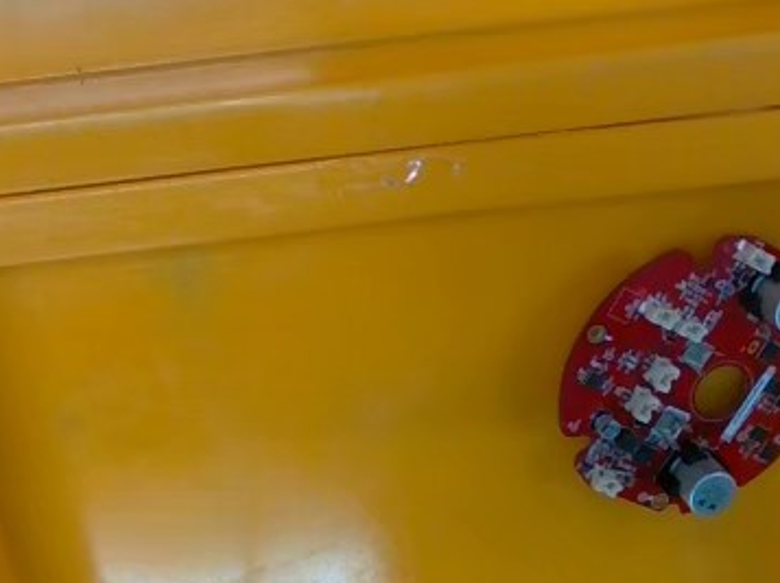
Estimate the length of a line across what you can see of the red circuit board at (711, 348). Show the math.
Actual size ≈ 9.0 cm
Edges: (623, 496), (773, 247)
Size in the image = sqrt((773 - 623)^2 + (496 - 247)^2) = 291 px
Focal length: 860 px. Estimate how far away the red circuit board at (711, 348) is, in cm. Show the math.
Depth = focal length * actual size / size in the image = 860 * 9.0 / 291 = 26.6 cm
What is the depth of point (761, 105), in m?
0.182
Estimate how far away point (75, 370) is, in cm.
26.4
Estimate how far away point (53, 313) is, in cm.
25.7
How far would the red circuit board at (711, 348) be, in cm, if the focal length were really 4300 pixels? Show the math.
Depth = focal length * actual size / size in the image = 4300 * 9.0 / 291 = 133.0 cm
